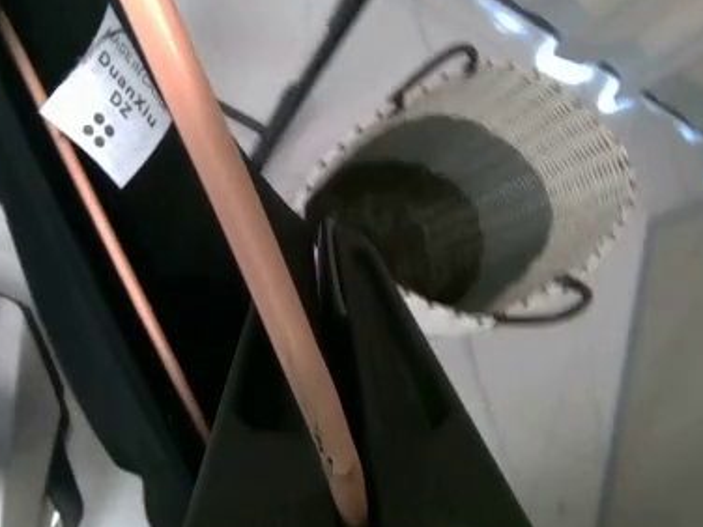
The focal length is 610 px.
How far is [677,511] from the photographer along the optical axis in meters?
1.176

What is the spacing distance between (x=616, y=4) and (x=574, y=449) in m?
0.959

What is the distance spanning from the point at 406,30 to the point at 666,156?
742mm

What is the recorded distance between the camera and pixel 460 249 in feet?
3.936

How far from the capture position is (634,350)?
1.406 metres

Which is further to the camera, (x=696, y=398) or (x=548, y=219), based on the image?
(x=696, y=398)

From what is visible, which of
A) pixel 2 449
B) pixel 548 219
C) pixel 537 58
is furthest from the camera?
pixel 537 58

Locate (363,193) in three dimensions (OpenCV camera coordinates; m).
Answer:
(0.020, -0.139, 1.209)

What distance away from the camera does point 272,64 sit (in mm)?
1249

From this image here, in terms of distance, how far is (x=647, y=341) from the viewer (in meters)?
1.393

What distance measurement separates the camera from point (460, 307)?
107.3cm

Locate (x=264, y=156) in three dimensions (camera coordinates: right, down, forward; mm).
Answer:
(-172, -211, 1170)

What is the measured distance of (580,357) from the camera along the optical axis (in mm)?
1364

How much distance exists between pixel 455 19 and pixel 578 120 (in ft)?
2.157

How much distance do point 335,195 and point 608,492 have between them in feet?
2.683

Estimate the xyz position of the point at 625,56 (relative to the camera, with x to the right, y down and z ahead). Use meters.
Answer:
(0.644, -0.493, 1.527)

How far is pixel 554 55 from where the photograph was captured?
1.543 metres

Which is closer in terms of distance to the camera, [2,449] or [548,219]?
[2,449]

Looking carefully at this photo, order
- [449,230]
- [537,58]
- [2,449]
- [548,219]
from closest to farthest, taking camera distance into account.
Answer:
[2,449], [548,219], [449,230], [537,58]

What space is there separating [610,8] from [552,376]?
0.818 meters

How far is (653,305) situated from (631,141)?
0.432 metres

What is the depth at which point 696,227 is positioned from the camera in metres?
1.444

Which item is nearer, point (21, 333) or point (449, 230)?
point (21, 333)
